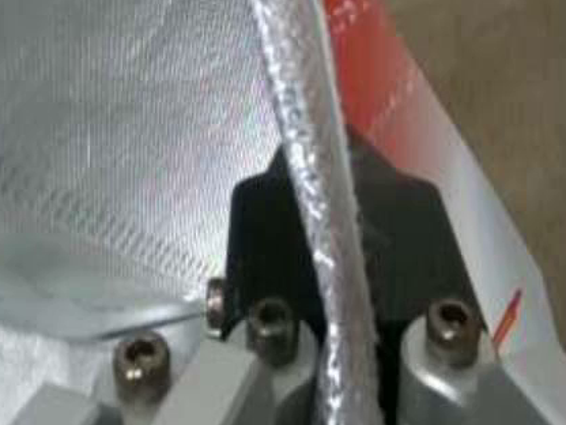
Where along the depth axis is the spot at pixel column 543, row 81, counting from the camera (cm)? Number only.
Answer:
105.7
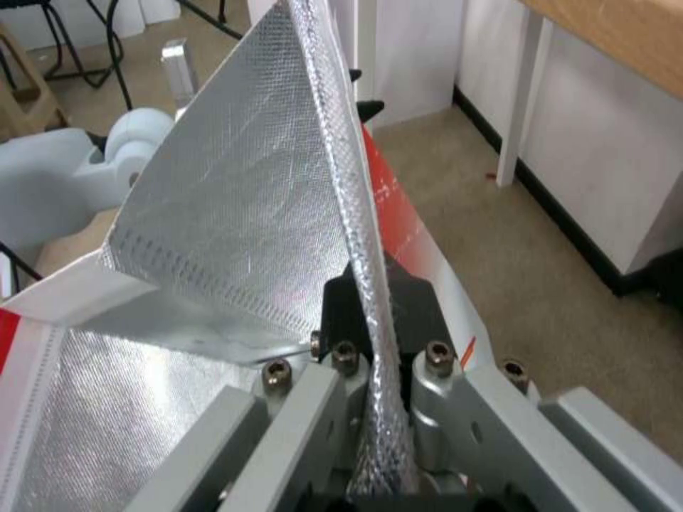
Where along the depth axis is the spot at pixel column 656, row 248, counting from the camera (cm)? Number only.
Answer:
88.0
